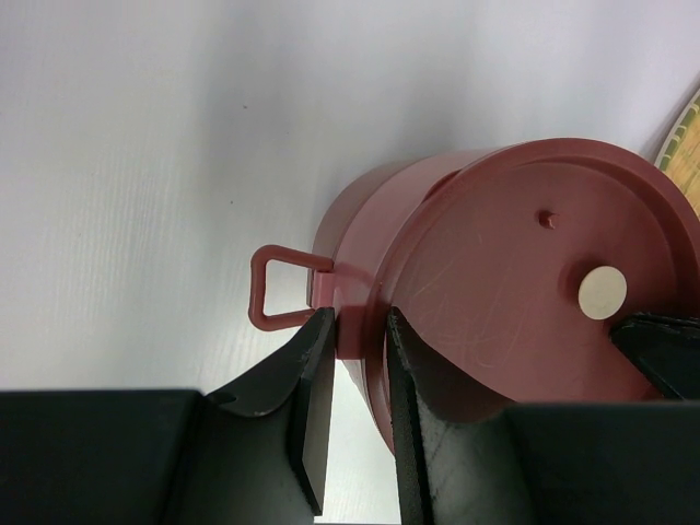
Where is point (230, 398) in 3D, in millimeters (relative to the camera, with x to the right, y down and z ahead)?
(-22, 23, 74)

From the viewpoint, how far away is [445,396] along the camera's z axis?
75 millimetres

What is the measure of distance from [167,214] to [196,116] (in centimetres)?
6.4

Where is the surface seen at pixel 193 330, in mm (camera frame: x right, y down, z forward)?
(-111, 46, 289)

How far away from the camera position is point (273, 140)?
0.914 ft

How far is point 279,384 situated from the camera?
8.2 cm

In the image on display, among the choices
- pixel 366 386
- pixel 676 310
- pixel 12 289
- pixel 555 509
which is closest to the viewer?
pixel 555 509

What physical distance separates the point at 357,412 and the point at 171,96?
256 mm

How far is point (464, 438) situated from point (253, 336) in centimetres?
27.5

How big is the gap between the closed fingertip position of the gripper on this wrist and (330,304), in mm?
38

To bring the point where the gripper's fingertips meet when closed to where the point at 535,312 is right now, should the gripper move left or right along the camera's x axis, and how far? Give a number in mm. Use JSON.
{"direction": "right", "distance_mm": 67}

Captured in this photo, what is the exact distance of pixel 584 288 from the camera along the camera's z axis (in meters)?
0.159

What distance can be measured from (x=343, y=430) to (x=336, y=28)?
0.287 meters

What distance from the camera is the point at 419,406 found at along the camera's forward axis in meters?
0.069

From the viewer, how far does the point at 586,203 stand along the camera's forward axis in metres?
0.158

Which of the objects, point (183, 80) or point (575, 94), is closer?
point (183, 80)

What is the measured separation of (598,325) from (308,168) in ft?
0.642

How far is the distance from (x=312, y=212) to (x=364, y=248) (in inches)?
5.38

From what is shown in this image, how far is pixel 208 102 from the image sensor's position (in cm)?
26.5

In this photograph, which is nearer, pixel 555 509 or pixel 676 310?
pixel 555 509

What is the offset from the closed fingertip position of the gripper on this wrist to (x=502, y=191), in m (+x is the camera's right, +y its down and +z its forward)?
(0.050, -0.044, 0.000)

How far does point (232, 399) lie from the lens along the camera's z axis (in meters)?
0.073

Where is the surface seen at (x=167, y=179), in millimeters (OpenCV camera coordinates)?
(-118, -52, 268)

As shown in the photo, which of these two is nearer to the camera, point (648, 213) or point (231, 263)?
point (648, 213)

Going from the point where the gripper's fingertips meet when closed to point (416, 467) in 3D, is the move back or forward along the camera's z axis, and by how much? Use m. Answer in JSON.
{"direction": "back", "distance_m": 0.096}

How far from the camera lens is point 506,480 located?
1.22 inches

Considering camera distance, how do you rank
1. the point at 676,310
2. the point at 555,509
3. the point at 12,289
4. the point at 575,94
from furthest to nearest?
the point at 575,94, the point at 12,289, the point at 676,310, the point at 555,509
